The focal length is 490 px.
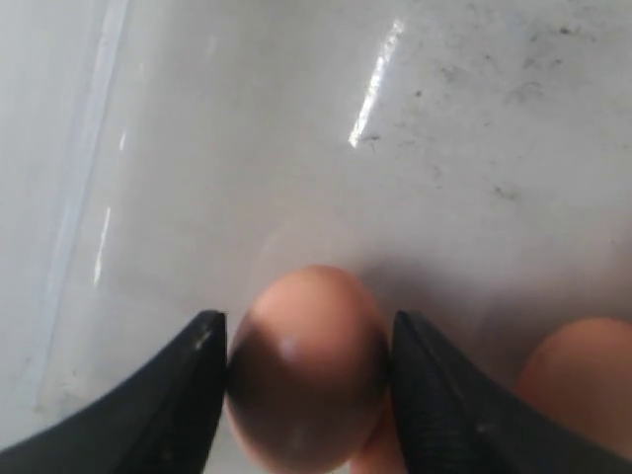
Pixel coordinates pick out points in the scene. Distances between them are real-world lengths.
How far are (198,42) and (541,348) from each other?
5.03 inches

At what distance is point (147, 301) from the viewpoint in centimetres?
15.6

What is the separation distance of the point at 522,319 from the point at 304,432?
0.085 metres

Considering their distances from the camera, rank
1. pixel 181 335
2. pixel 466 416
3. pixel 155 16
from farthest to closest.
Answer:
pixel 155 16, pixel 181 335, pixel 466 416

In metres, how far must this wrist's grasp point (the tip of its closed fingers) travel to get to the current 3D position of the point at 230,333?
0.045

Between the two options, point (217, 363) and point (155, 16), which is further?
point (155, 16)

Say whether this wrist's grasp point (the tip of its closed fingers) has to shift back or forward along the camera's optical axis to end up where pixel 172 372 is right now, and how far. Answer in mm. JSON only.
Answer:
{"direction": "back", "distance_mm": 35}

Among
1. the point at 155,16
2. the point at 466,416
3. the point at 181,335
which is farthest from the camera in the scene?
the point at 155,16

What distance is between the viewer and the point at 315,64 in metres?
0.134

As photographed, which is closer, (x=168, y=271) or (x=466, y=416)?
(x=466, y=416)

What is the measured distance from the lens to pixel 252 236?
0.489 feet

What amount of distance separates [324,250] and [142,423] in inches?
3.40

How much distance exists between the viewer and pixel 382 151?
0.141 meters

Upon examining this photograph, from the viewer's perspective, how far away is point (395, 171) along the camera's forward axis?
5.60 inches

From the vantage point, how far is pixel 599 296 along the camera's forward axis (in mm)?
151

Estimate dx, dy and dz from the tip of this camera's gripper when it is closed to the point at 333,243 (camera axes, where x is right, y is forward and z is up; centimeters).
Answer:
(0.6, 2.9, 2.4)

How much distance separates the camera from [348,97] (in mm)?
136

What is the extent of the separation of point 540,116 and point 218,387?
0.111m

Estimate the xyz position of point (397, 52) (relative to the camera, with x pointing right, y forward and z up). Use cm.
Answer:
(2.3, 13.3, 4.5)

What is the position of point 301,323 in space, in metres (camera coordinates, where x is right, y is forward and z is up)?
(-0.003, 0.109, -0.024)

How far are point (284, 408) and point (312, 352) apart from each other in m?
0.013

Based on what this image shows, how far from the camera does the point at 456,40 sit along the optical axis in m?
0.132

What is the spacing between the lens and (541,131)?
138mm

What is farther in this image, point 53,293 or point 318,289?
point 53,293

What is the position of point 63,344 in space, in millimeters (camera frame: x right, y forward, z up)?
(-82, 161, -42)

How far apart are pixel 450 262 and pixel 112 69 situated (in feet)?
0.371

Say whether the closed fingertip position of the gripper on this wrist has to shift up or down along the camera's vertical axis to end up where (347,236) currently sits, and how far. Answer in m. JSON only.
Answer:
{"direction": "up", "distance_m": 0.026}
